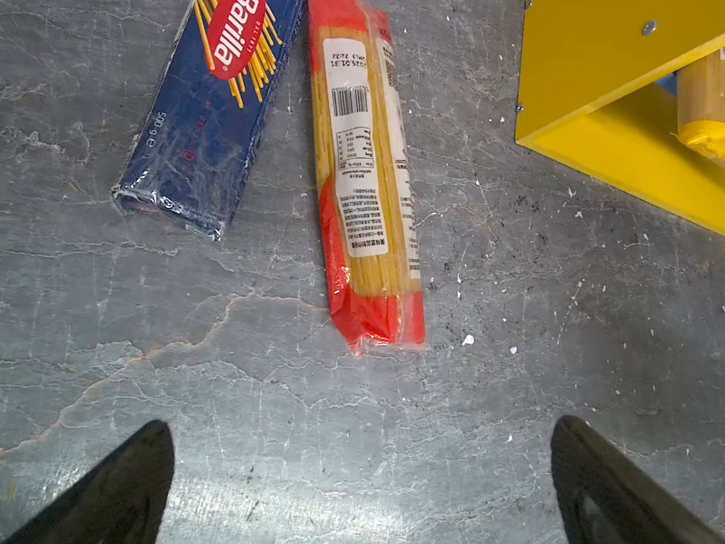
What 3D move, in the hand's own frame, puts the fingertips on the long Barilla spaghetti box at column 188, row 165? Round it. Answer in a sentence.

Travel 0.11 m left, 0.01 m up and 0.18 m forward.

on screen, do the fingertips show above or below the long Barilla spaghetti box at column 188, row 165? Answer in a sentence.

The fingertips appear below the long Barilla spaghetti box at column 188, row 165 in the picture.

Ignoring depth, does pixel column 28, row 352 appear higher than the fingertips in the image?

Yes.

